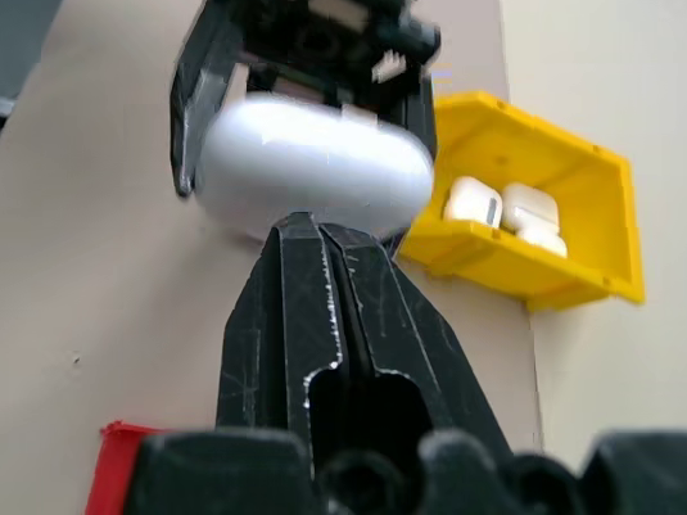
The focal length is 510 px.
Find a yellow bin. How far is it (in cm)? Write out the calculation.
Location: (495, 143)
Endpoints: (507, 292), (565, 132)
Apparent span = √((565 - 507)² + (292 - 132)²) = 170 px
Actual span ≈ 12.3 cm
Distance from the camera = focal length × actual span / apparent span = 510 × 12.3 / 170 = 36.9 cm
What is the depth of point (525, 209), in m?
0.380
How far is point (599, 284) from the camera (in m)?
0.328
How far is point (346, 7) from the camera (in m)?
0.154
